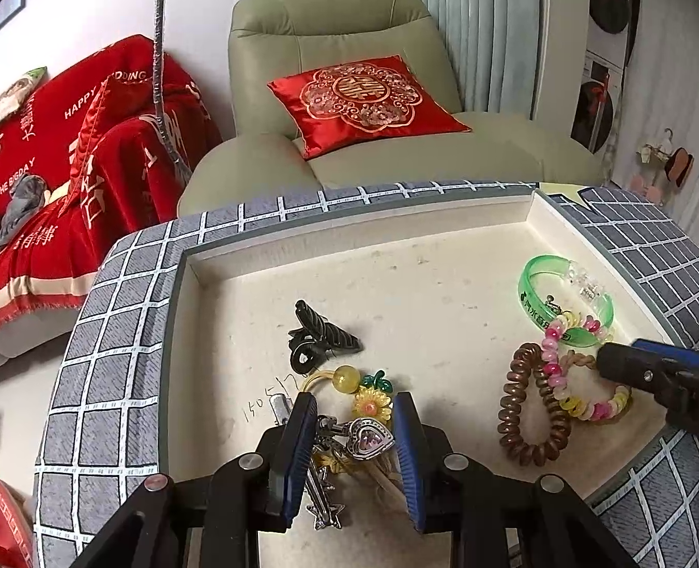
the heart pendant at (370, 440) camera distance: 12cm
more distant: the cream tray at (455, 235) or the point at (458, 441): the cream tray at (455, 235)
the green armchair at (352, 70) z distance from camera: 74cm
camera range to the red cushion at (362, 101): 68cm
the sunflower charm at (373, 406) depth (from camera): 13cm
depth order the point at (591, 108) vs the point at (321, 496) - farther: the point at (591, 108)
the point at (104, 414) distance to camera: 14cm
